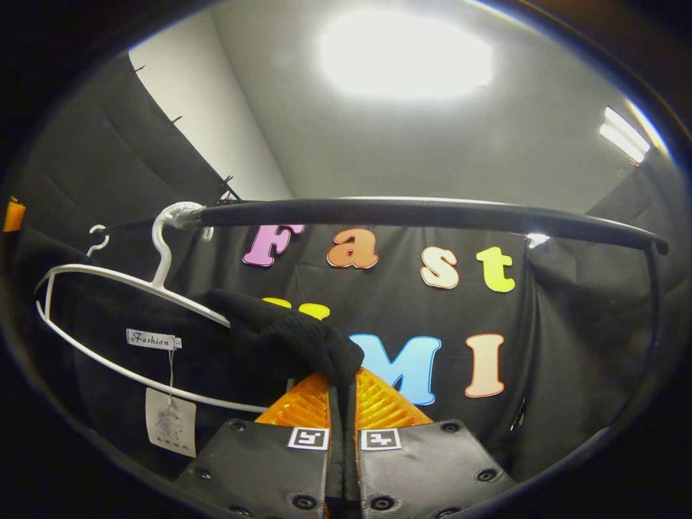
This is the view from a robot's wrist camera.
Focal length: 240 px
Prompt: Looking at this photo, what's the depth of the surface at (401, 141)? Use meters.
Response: The surface at (401, 141) sits about 1.959 m away.

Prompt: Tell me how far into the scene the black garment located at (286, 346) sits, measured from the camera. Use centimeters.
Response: The black garment located at (286, 346) sits about 12.6 cm away.

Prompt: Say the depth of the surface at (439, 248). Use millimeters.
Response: That's 1002 mm.

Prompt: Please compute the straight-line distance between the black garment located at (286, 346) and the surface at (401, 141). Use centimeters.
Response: 236.0 cm or so.

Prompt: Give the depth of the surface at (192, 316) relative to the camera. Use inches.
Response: Depth: 6.3 in.

